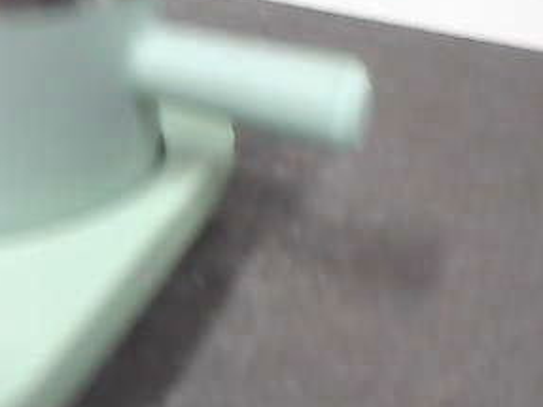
> Does the side handle at pixel (x=299, y=91) measure less than 5 centimetres from side to side? Yes or no?
Yes
> Report the longest visible dimension of the side handle at pixel (x=299, y=91). (in centimetres)
Around 8.5 centimetres long.
